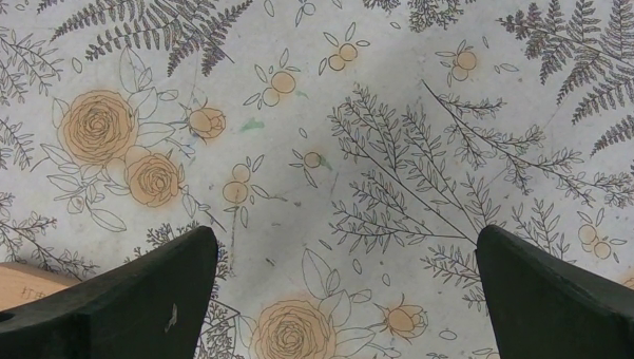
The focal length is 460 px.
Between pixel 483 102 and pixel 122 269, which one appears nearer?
pixel 122 269

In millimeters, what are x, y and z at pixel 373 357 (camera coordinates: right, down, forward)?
(28, 86, 218)

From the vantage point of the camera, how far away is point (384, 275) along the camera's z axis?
0.727 feet

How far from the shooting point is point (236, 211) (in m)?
0.232

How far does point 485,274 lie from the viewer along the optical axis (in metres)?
0.139

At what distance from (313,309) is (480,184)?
0.103m

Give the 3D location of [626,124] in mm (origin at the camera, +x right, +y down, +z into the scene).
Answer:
(156, -28, 218)

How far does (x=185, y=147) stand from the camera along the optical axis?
238 millimetres

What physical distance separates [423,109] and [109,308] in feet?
0.587

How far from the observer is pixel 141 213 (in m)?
0.236

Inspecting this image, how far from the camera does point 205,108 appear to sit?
0.239m

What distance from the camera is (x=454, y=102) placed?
22.7 cm

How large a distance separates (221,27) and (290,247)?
120 mm

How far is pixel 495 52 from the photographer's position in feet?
0.749

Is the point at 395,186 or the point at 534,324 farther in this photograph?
the point at 395,186

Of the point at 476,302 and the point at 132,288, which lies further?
the point at 476,302

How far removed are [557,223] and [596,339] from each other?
158 millimetres

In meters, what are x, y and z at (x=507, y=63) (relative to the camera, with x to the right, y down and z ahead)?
(0.098, -0.059, 0.227)

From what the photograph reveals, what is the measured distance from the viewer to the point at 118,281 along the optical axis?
100 mm

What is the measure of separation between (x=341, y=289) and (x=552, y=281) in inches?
5.50

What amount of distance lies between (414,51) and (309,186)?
0.288 ft
